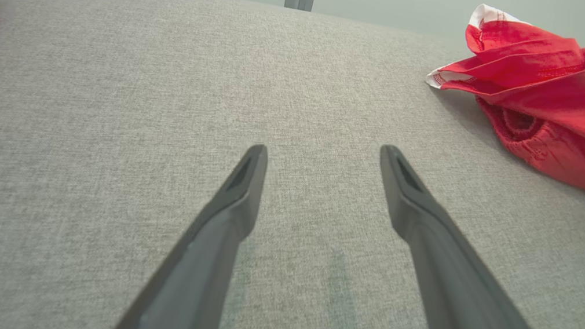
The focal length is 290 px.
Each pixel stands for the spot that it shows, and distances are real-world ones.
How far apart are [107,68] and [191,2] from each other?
0.496ft

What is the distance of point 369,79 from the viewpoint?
25.4 centimetres

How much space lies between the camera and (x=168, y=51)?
0.730 feet

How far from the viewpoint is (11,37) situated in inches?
7.98

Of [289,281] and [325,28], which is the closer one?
[289,281]

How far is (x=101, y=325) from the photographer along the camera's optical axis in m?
0.12

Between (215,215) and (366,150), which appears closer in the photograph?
(215,215)

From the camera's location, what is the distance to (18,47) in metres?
0.20

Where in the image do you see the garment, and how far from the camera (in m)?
[552,101], 0.192 m

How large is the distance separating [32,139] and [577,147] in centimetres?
35.7

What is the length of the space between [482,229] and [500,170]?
0.07m

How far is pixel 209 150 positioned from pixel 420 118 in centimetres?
17.1

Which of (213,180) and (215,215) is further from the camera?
(213,180)

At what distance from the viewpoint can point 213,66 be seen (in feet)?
0.73

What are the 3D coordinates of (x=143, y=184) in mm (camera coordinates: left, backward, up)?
(77, -152, -10)

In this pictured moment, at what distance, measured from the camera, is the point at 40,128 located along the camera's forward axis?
0.16 m

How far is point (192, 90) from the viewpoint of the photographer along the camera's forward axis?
0.20 m

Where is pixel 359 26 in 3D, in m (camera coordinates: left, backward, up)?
(-0.090, -0.359, 0.186)
